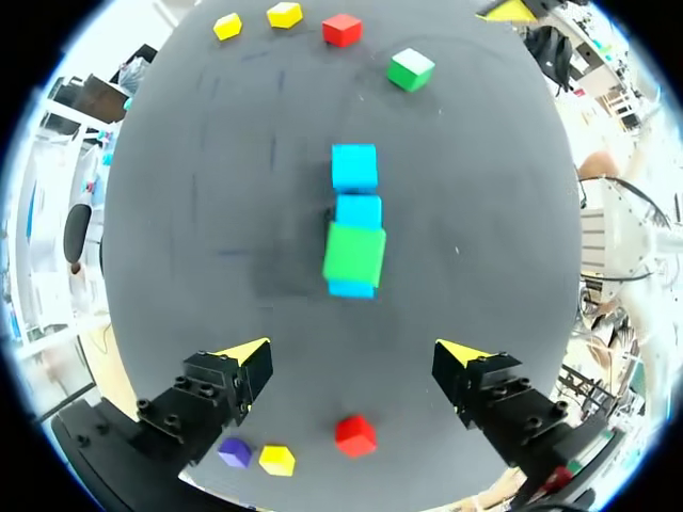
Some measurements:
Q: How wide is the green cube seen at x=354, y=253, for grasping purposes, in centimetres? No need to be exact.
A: Maybe 3 cm.
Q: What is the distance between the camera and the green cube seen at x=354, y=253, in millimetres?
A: The camera is 119 mm from the green cube seen at x=354, y=253.
